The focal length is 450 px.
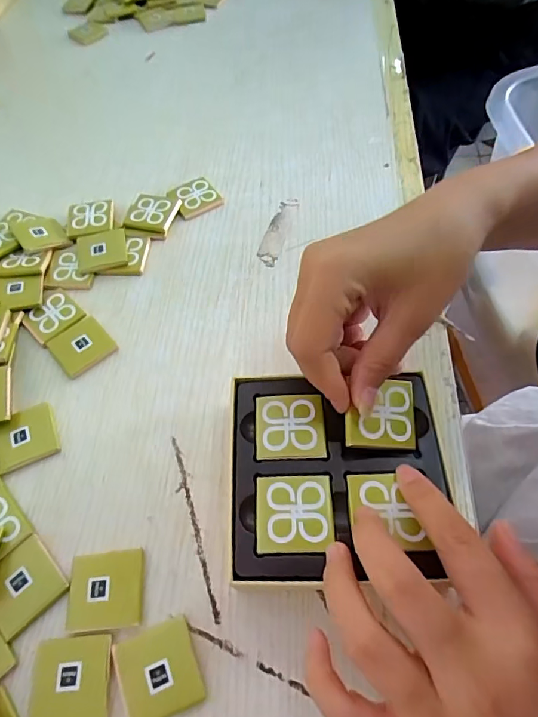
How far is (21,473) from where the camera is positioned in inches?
10.11

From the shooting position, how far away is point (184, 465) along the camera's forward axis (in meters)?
0.26

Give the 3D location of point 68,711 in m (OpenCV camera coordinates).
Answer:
(-0.090, 0.160, 0.197)

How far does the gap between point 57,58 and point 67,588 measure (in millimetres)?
531

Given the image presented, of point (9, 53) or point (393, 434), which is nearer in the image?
point (393, 434)

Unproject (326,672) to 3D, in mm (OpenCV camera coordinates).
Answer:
(22, 123, 175)

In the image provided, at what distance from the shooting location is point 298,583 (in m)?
0.20

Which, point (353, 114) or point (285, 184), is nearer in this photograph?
point (285, 184)

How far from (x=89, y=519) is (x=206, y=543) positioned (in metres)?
0.07

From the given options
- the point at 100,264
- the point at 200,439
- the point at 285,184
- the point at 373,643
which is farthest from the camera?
the point at 285,184

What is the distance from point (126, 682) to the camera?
7.97 inches

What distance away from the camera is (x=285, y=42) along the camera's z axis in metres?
0.51

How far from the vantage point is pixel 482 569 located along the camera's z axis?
0.17 m

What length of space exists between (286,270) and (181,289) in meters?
0.08

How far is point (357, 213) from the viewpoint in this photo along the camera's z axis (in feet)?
1.20

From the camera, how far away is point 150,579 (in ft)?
0.74

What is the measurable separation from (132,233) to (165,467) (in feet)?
0.63

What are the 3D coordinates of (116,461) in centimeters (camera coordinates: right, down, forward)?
(-9.0, 6.1, 26.2)

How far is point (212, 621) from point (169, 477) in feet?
0.26

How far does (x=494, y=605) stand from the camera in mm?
167

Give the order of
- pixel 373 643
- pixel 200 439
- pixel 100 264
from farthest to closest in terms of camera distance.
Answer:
pixel 100 264 > pixel 200 439 > pixel 373 643

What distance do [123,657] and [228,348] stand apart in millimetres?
180

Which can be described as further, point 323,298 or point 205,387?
point 205,387
